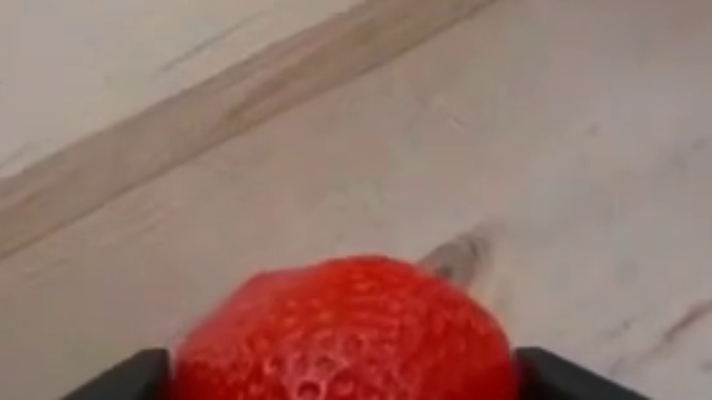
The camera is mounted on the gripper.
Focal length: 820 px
distance from camera to pixel x=477, y=358:
101 mm
farther object (pixel x=591, y=112 | pixel x=95, y=226):
pixel x=591, y=112
pixel x=343, y=117 distance from lens:
137 mm
point-to-point distance pixel x=477, y=358–pixel x=122, y=198:
58 mm
distance from camera to pixel x=426, y=105:
142 mm
